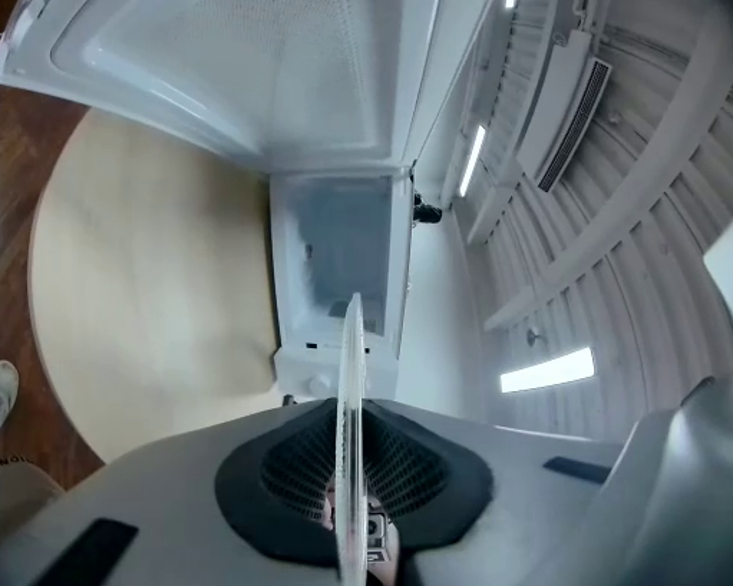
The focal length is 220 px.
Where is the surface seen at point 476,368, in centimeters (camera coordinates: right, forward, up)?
(156.9, 282.8, -106.4)

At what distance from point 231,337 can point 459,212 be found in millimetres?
4600

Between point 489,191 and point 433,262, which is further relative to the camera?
point 433,262

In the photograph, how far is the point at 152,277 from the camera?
0.485 ft

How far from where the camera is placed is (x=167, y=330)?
16.6 centimetres

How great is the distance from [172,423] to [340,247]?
1.665ft

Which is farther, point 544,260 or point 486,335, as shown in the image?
point 486,335

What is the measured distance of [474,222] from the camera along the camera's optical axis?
151.59 inches

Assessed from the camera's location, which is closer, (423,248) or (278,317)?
(278,317)

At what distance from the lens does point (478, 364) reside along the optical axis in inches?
112.28

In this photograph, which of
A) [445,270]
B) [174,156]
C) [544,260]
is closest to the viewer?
[174,156]

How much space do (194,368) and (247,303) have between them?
0.139 m

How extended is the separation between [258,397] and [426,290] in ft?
10.736

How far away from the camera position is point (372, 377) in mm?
385

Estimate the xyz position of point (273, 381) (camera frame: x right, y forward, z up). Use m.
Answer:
(-0.197, 0.418, -0.192)

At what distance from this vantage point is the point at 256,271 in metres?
0.343

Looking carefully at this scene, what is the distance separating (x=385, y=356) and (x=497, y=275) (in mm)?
3587

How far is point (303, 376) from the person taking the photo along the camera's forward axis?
1.298 feet

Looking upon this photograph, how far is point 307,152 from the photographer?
249mm

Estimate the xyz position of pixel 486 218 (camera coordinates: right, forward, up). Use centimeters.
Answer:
(197.2, 323.8, 120.9)

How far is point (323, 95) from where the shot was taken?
13.2 centimetres

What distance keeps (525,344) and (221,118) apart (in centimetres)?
332.0

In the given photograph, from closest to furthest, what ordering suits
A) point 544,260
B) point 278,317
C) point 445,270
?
point 278,317, point 544,260, point 445,270
